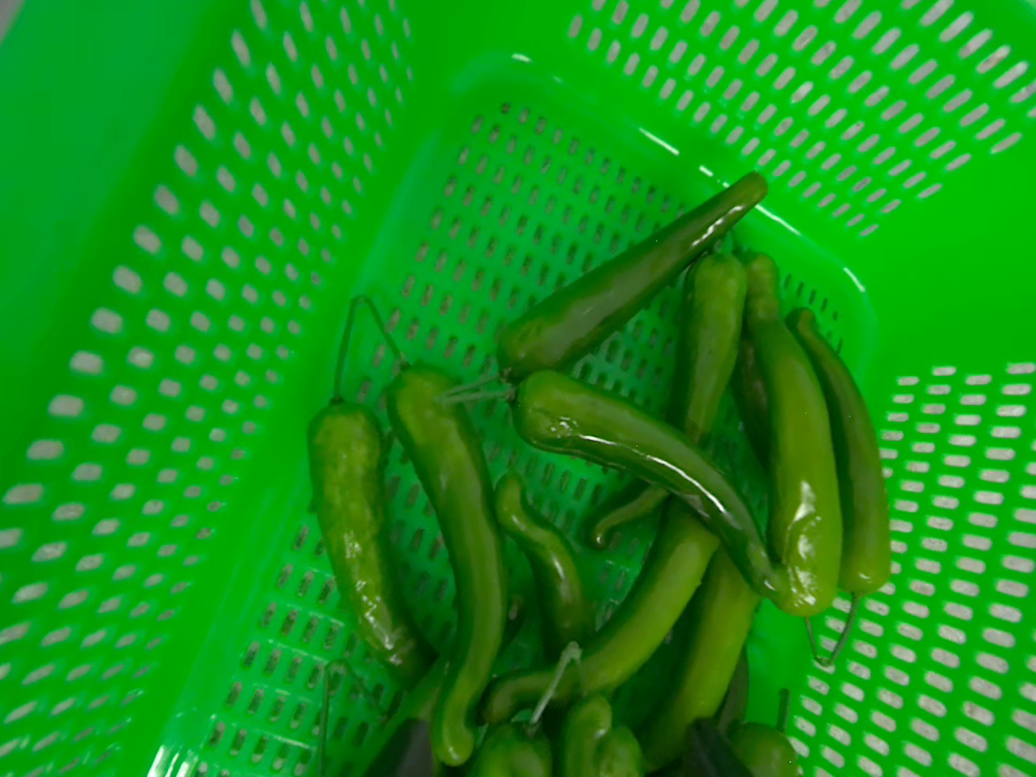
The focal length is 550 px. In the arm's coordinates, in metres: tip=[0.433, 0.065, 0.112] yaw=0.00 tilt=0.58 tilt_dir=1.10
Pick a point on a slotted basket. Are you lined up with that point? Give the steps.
Slotted basket: at (129, 272)
Going straight down, the gripper lands at: (502, 639)
Offset right in the image: about -0.073 m
Offset up in the image: about 0.077 m
Image right, in the arm's axes = (cos(yaw), sin(yaw)) = (cos(0.00), sin(0.00)) = (1.000, 0.000)
Image up, in the arm's axes = (-sin(yaw), cos(yaw)) = (0.000, 1.000)
Move = offset right * image right + offset up * image up = -0.073 * (1.000, 0.000) + 0.077 * (0.000, 1.000) = (-0.073, 0.077) m
Target = tip + move = (0.433, 0.065) + (-0.073, 0.077) = (0.360, 0.142) m
Length of the move = sqrt((-0.073)^2 + 0.077^2) = 0.106 m
Lined up (within 0.02 m)? 0.106 >= 0.02, so no
